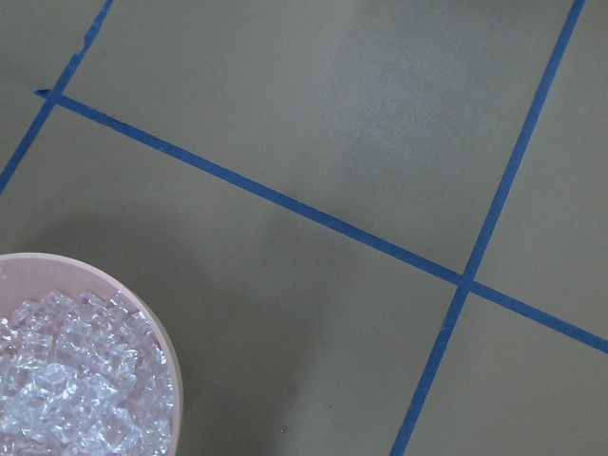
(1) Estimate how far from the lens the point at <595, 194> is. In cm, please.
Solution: About 38.6 centimeters.
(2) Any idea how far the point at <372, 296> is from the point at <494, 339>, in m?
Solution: Somewhere around 0.106 meters.
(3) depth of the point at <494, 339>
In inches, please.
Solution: It's about 14.4 inches away.
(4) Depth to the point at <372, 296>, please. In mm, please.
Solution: I'd say 370 millimeters.
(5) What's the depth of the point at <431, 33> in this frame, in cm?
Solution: Roughly 41.1 centimeters from the viewpoint.
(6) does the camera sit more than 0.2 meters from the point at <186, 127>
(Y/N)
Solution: Y
